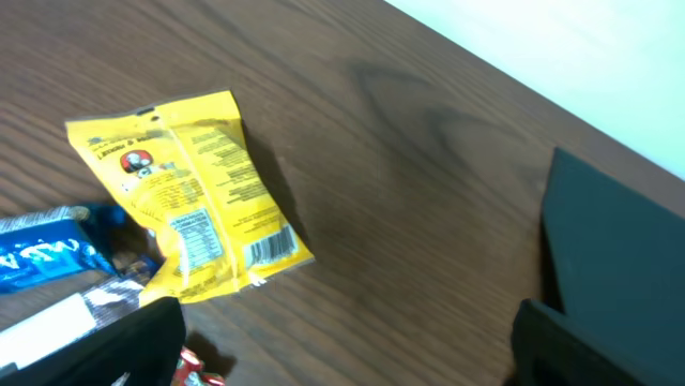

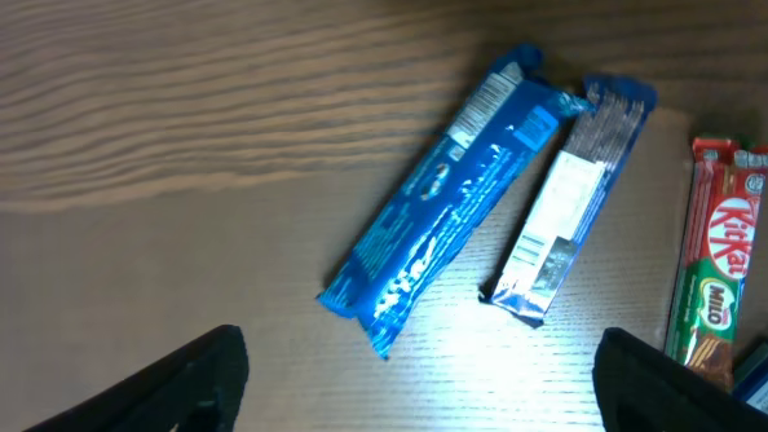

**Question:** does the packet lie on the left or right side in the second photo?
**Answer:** right

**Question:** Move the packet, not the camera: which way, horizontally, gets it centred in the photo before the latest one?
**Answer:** right

